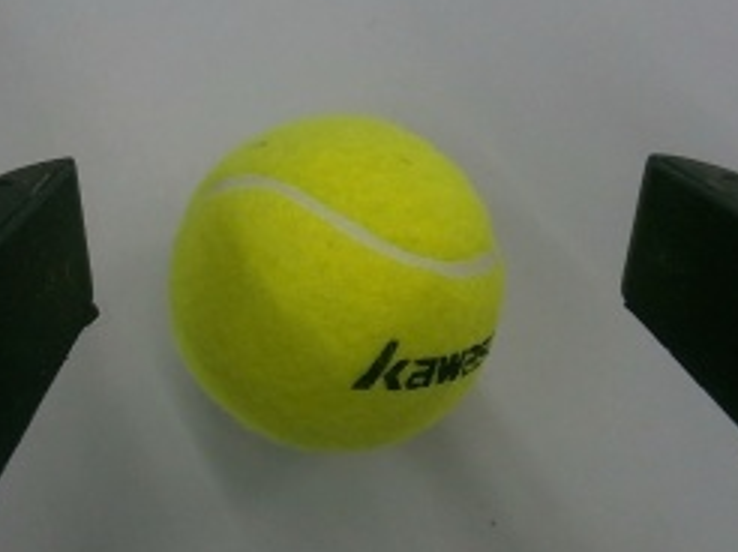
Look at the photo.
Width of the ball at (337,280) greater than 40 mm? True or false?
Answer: true
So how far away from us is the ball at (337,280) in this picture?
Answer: about 10.3 cm
